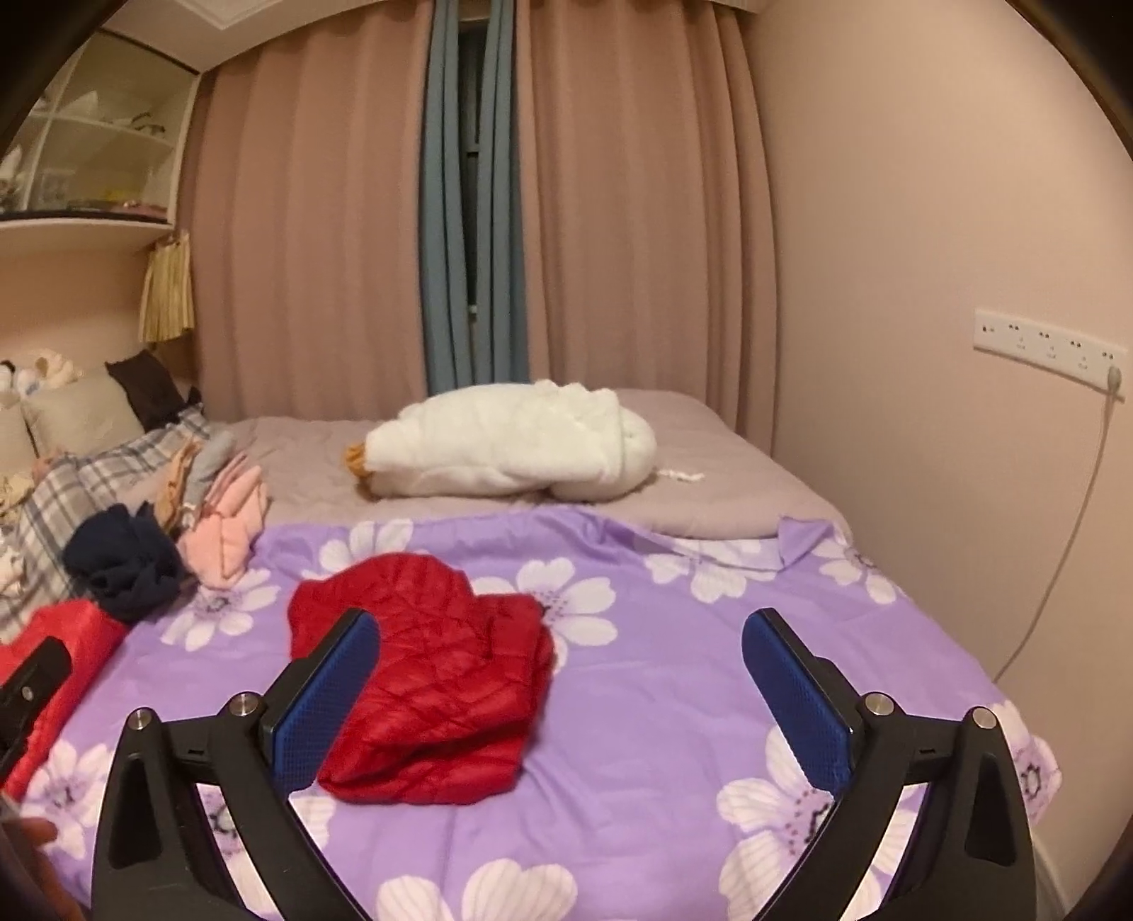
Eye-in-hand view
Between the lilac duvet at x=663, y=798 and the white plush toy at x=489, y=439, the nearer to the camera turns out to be the lilac duvet.
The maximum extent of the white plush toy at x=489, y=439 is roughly 52.6 cm.
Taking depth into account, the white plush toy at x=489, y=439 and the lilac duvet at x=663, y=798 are 59.1 cm apart.
